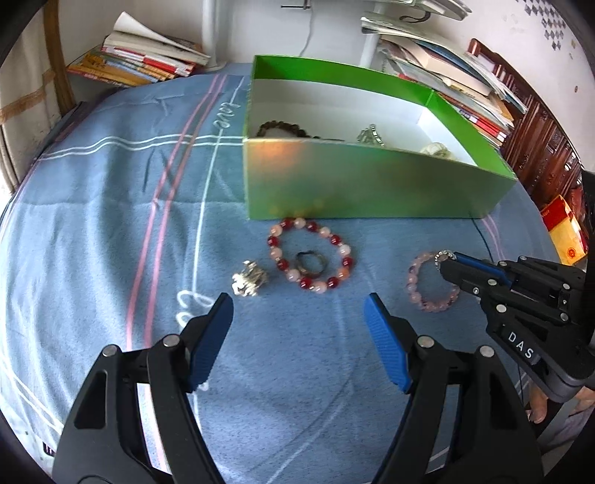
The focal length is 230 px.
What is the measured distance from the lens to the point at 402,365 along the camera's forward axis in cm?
6.3

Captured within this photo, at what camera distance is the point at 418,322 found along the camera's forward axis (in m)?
0.142

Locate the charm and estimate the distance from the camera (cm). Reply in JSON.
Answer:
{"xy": [444, 255], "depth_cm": 15.8}

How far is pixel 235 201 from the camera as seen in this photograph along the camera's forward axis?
0.179 m

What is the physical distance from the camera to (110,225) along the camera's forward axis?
0.482 feet

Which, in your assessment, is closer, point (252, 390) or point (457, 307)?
point (252, 390)

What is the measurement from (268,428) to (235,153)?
228mm

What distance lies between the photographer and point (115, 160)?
18.6 cm

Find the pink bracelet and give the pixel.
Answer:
[422,294]

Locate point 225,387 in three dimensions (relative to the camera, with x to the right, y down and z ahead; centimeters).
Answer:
(-4.2, 8.8, 10.7)

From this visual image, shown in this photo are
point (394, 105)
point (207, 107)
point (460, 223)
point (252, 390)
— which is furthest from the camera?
point (394, 105)

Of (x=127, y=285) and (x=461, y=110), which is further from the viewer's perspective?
(x=461, y=110)

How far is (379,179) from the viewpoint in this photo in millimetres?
144

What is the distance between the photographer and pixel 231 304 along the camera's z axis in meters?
0.106

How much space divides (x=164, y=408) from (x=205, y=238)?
0.128 meters

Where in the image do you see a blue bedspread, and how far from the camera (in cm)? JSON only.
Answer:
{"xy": [112, 209], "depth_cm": 15.5}

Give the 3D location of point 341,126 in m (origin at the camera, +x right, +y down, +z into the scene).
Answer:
(0.056, -0.139, 0.262)

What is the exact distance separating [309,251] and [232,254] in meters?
0.055

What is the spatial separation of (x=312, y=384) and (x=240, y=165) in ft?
0.615

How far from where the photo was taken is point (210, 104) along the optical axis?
0.864 ft

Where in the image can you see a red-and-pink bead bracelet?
(311, 255)
